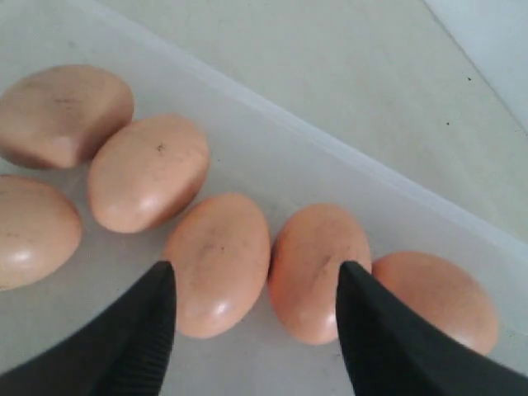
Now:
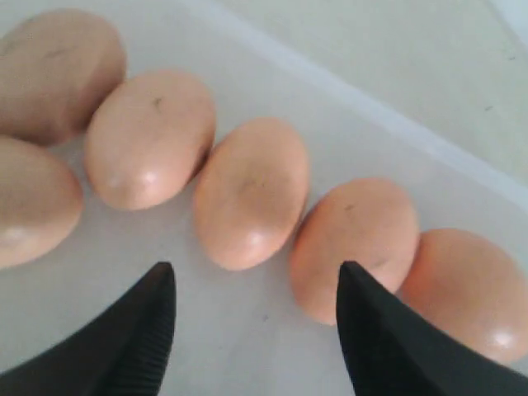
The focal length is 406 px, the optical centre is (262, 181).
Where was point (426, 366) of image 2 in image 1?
on the gripper
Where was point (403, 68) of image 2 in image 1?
[372, 95]
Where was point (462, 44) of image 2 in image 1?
[426, 72]
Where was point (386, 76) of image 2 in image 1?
[356, 102]
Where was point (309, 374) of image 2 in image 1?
[283, 370]
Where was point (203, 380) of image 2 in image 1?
[188, 375]
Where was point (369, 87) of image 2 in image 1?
[341, 112]
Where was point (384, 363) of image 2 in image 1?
on the gripper
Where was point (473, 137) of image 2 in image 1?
[434, 156]
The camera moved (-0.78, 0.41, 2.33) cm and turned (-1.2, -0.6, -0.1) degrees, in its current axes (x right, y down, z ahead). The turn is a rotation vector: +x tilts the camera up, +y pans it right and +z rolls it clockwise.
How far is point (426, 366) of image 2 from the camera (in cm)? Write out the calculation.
Match in image 1: it moves with the camera, so can't triangulate
Estimated depth ≈ 7.0 cm
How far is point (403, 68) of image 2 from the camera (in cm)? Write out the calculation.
Match in image 1: (372, 95)
Lens distortion: small
With the camera's turn undone = (372, 95) rotated by (1.2, 0.6, 0.1) degrees = (377, 86)
Disparity in x = 377 - 403 = -26 px
Pixels from centre = 377 - 262 = 115 px
Depth = (focal length · move right - pixels from centre · move ahead) / disparity = (406 · (-0.78) - 115 · 2.33) / (-26) = (-316.68 - 267.95) / (-26) = -584.63 / (-26) = 22.5 cm
